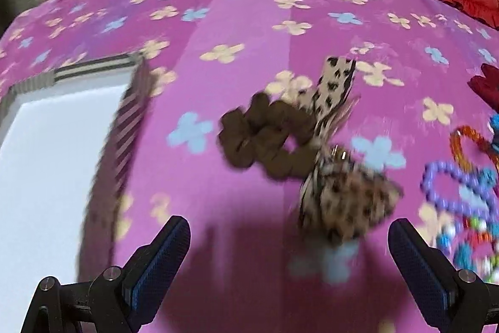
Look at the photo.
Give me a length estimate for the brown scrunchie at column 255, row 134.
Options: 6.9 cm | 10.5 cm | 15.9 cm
6.9 cm
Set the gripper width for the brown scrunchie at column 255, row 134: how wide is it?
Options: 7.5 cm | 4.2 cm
4.2 cm
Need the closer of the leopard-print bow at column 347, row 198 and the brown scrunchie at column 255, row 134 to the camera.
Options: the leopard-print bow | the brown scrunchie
the leopard-print bow
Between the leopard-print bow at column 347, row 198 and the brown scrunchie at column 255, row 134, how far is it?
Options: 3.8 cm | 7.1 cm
7.1 cm
